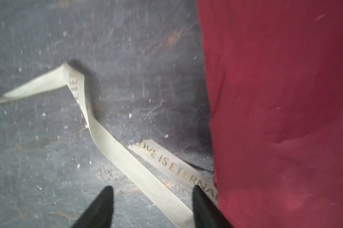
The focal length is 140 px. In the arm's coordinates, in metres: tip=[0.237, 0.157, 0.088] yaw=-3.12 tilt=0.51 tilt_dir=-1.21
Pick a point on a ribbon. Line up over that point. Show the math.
Ribbon: at (140, 176)
Going straight down, the gripper lands at: (163, 160)
Error right in the picture ≈ -0.030 m
Error up in the picture ≈ -0.021 m
Picture right, in the arm's axes = (cos(yaw), sin(yaw)) = (cos(-3.12), sin(-3.12)) = (-1.000, -0.022)
Picture up, in the arm's axes = (-sin(yaw), cos(yaw)) = (0.022, -1.000)
Move = error right × picture right + error up × picture up = -0.030 × (-1.000, -0.022) + (-0.021) × (0.022, -1.000) = (0.030, 0.022) m
New position = tip + move = (0.237, 0.157) + (0.030, 0.022) = (0.267, 0.179) m
Distance to move = √(0.030² + 0.022²) = 0.037 m
Already lined up (within 0.02 m)? 0.037 ≥ 0.02, so no
